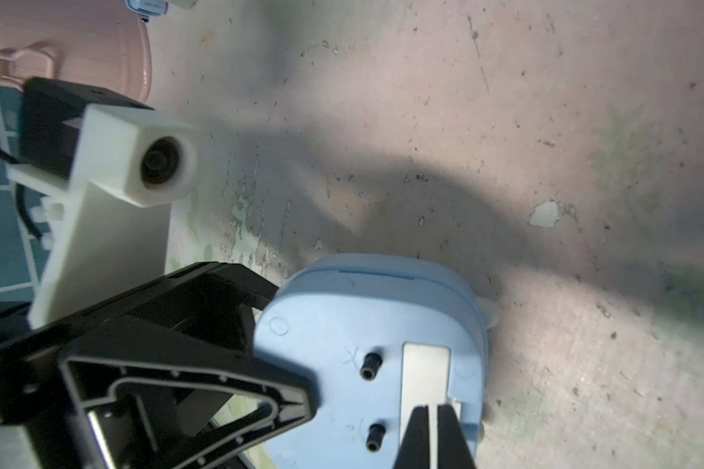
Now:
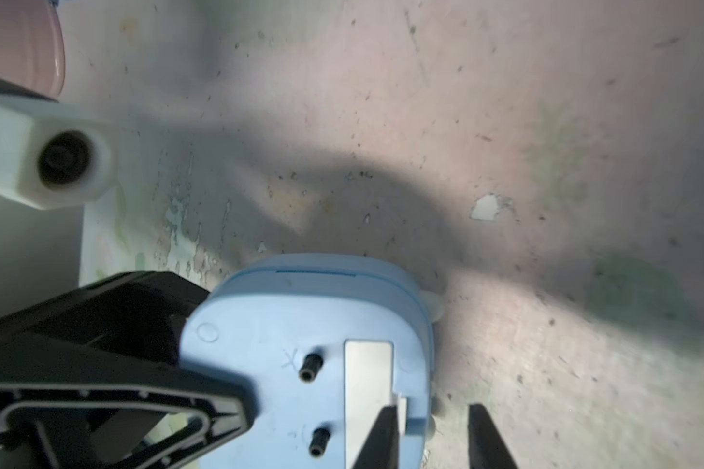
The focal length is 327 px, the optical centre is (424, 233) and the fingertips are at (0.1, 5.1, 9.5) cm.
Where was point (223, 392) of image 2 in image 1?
[290, 382]
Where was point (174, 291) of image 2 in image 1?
[245, 283]
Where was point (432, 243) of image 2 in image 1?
[487, 248]
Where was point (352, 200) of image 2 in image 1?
[406, 202]
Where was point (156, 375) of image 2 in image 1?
[234, 362]
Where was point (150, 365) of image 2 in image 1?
[229, 352]
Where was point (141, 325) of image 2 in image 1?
[216, 313]
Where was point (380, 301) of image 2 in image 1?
[438, 307]
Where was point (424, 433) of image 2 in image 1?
[476, 439]
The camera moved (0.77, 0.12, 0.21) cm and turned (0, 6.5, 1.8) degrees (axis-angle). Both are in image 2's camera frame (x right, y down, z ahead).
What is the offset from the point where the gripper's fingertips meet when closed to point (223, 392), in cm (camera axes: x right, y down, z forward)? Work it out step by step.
Match in image 1: (290, 382)
Lens distortion: small
With the camera's turn undone = (290, 382) rotated by (0, -6.5, -1.8) degrees = (250, 395)
Shift in x = 250 - 223 = 27 px
Pixels from centre = 250 - 424 = -174 px
Depth = (focal length * move right - pixels from centre * move ahead) / shift = (327 * 0.77 - (-174) * 0.21) / 27 = (251.79 - (-36.54)) / 27 = 288.33 / 27 = 10.7 cm
Right of the camera: about -6.6 cm
Down from the camera: about 4.9 cm
Offset = (right, down, depth) - fingertips = (-6.6, 4.9, 10.7) - (0.1, 5.1, 9.5) = (-6.7, -0.2, 1.2) cm
Would closing now pinch that exact spot? no
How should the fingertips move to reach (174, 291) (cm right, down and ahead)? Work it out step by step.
Match in image 1: (245, 283)
Lens distortion: small
With the camera's turn undone = (245, 283) rotated by (0, -6.5, -1.8) degrees = (195, 293)
Shift in x = 195 - 174 = 21 px
Pixels from centre = 195 - 424 = -229 px
Depth = (focal length * move right - pixels from centre * move ahead) / shift = (327 * 0.77 - (-229) * 0.21) / 21 = (251.79 - (-48.09)) / 21 = 299.88 / 21 = 14.3 cm
Right of the camera: about -11.0 cm
Down from the camera: about 2.3 cm
Offset = (right, down, depth) - fingertips = (-11.0, 2.3, 14.3) - (0.1, 5.1, 9.5) = (-11.1, -2.8, 4.8) cm
Would closing now pinch that exact spot? no
